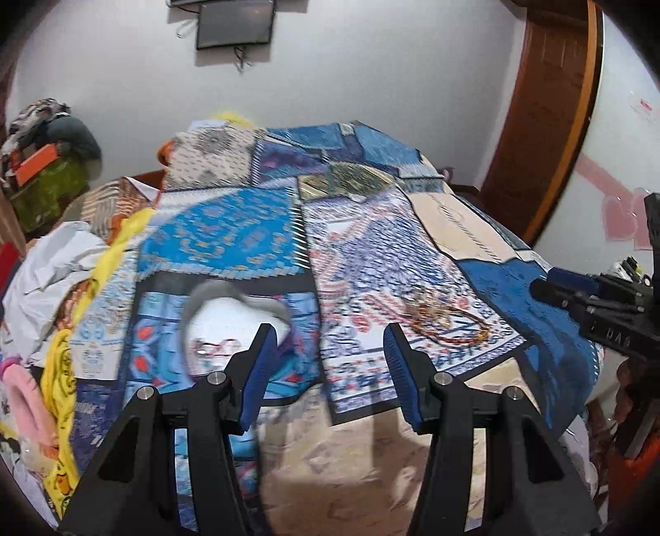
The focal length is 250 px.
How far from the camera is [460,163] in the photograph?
6.086 feet

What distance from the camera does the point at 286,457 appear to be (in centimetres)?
12.9

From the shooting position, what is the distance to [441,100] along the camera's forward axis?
1409 millimetres

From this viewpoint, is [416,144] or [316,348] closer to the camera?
[316,348]

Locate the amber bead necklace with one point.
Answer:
(446, 322)

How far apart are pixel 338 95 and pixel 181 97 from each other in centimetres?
91.5

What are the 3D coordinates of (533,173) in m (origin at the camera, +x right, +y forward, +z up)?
(1.482, 1.317, 0.674)

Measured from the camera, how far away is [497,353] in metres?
0.161

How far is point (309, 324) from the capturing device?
0.234 metres

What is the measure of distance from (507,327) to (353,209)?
267 mm

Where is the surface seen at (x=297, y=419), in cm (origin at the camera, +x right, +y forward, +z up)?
(-2.4, 15.3, -10.7)

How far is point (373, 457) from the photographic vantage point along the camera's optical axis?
120mm

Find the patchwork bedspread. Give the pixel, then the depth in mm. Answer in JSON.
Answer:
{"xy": [231, 231], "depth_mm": 318}

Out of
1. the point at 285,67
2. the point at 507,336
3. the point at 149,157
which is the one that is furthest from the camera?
the point at 149,157

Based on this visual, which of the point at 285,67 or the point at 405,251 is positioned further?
the point at 285,67

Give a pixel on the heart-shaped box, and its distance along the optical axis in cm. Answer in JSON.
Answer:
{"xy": [223, 326], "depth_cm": 19.8}

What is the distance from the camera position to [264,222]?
0.343m

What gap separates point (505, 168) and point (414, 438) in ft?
7.332

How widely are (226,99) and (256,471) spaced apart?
154.0 cm

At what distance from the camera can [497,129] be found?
1.618 meters
